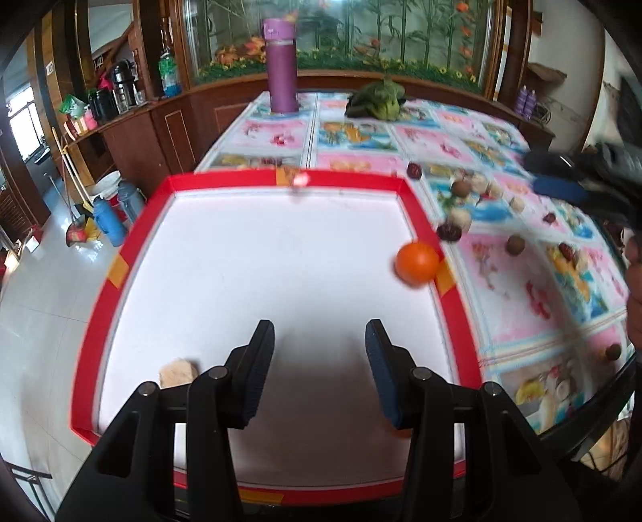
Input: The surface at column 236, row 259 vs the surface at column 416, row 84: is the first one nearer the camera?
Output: Yes
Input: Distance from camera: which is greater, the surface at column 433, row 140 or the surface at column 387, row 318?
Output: Probably the surface at column 433, row 140.
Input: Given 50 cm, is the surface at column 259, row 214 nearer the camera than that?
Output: Yes
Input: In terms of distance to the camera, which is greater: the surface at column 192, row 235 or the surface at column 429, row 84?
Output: The surface at column 429, row 84 sits farther back.
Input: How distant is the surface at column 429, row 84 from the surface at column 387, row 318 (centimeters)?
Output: approx 142.7 cm
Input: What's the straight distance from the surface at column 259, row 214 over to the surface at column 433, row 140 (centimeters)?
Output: Roughly 35.2 cm in a straight line.
